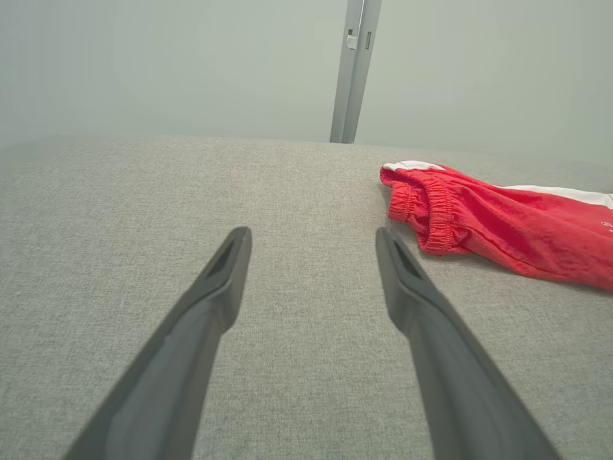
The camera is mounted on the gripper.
Tell me: the surface at <230, 352> or the garment at <534, 237>, which is nearer the camera? Reply in plain English.
Closer: the surface at <230, 352>
depth from camera for the surface at <269, 55>
[inches] Reply in plain English.
Around 26.1 inches.
For this image, determine the depth of the surface at <258, 89>. [inches] Reply in plain English.
Close to 27.8 inches.
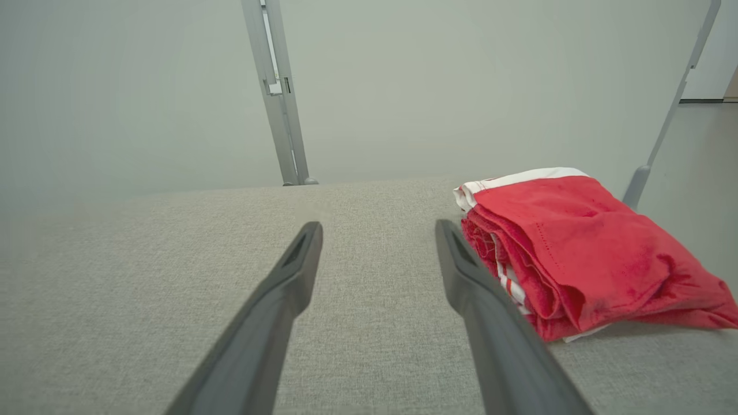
Tell me: the surface at <206, 19> or the garment at <582, 248>, which is nearer the camera? Reply in plain English.
Closer: the garment at <582, 248>
depth from camera for the surface at <454, 376>
[inches] Reply in plain English.
Around 7.5 inches.
For this image, determine the depth of the surface at <98, 369>. [inches] Reply in plain English.
Close to 7.9 inches.
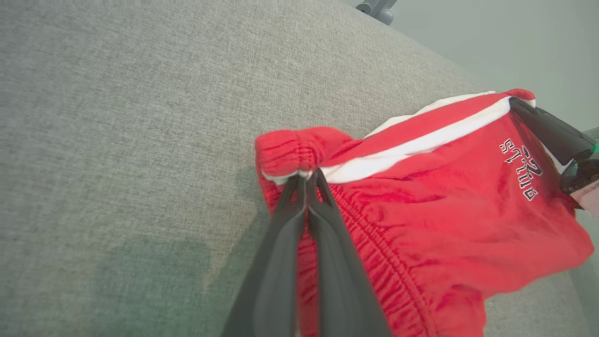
Tell me: the garment at <444, 210> or the surface at <201, 149>, which is nearer the camera? Reply in plain English.
Closer: the surface at <201, 149>
depth from camera for the surface at <142, 274>
[inches] Reply in plain English.
Around 3.6 inches.
For this image, determine the depth of the surface at <95, 174>. [inches] Reply in plain English.
Close to 3.8 inches.
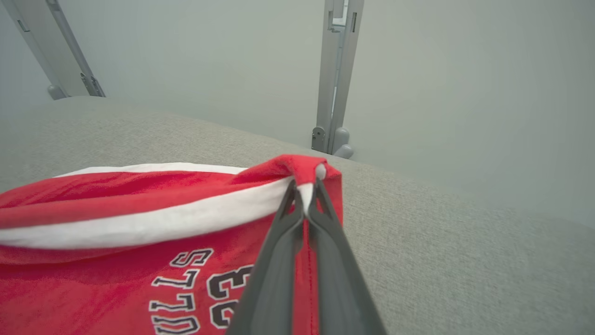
Tell me: the surface at <415, 56> or the surface at <446, 144>, which is nearer the camera? Reply in plain English.
Closer: the surface at <415, 56>
depth from camera for the surface at <531, 177>
[inches] Reply in plain English.
Around 19.1 inches.
For this image, determine the depth of the surface at <396, 55>. [inches] Reply in plain English.
Close to 18.2 inches.
